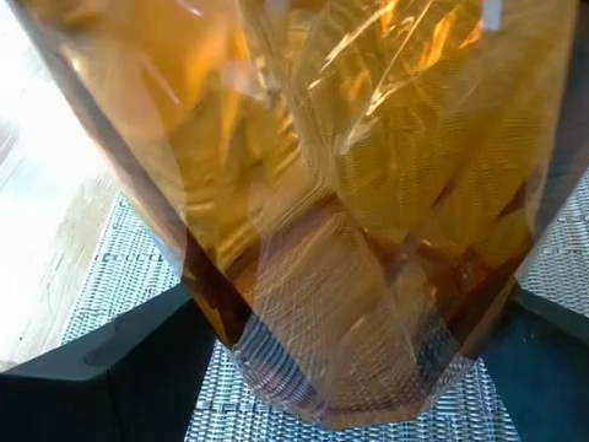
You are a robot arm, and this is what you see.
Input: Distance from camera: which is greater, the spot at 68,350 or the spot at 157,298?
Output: The spot at 157,298
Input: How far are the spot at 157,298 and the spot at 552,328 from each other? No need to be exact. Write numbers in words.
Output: Three inches
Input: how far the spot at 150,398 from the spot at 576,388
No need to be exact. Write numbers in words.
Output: Three inches
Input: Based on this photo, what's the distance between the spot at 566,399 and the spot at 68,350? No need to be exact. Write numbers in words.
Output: Three inches
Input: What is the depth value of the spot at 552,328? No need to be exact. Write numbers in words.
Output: Three inches
